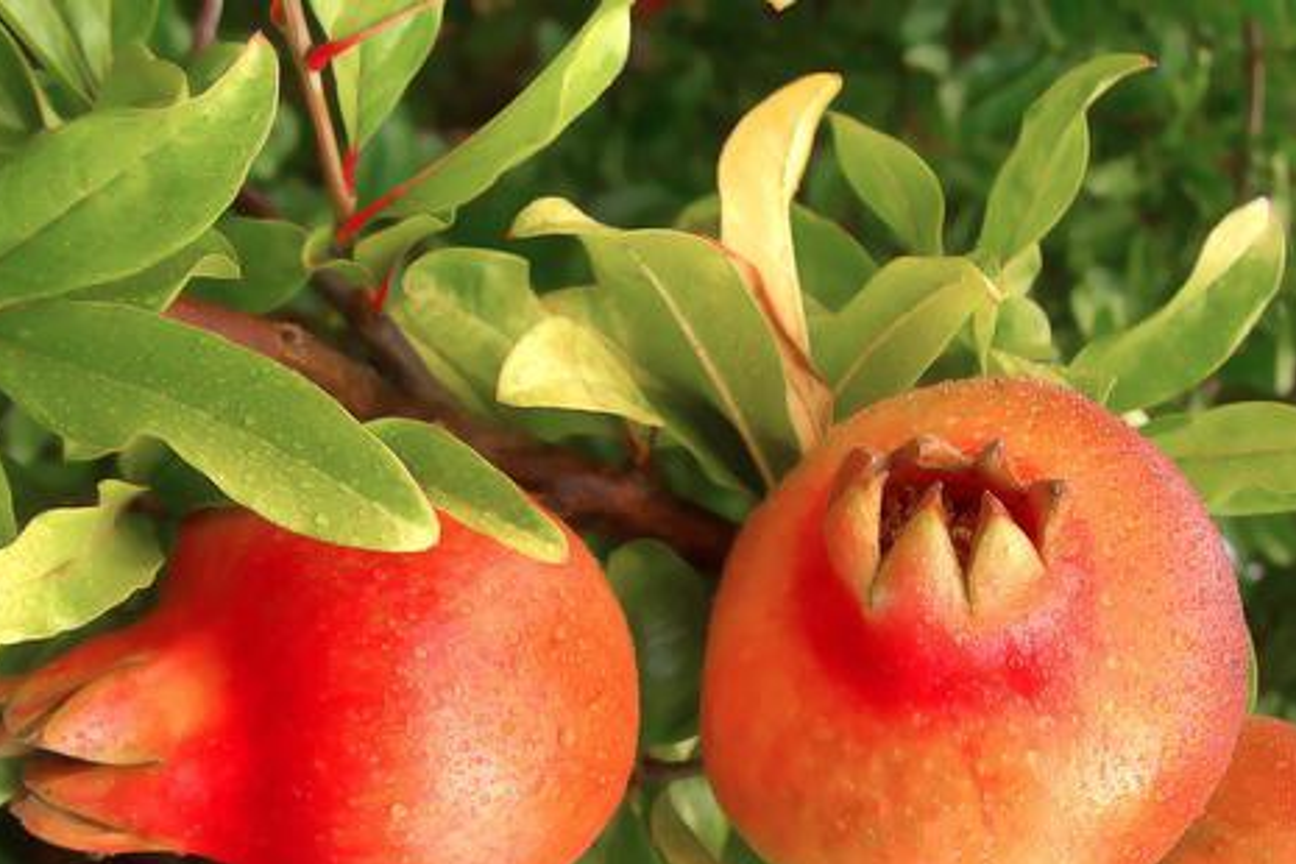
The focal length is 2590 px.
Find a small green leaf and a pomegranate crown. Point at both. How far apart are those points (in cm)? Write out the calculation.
Small green leaf: pixel (207, 419), depth ≈ 30.5 cm
Pomegranate crown: pixel (940, 528), depth ≈ 31.7 cm
Difference in the image plane ≈ 8.8 cm
Depth difference = 31.7 − 30.5 = 1.2 cm
Distance = √(difference in the image plane² + depth difference²) = √(8.8² + 1.2²) = 8.9 cm
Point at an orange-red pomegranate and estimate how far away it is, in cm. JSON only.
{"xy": [344, 723], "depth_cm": 32.2}
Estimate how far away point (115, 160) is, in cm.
30.5
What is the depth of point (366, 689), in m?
0.322
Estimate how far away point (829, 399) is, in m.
0.376
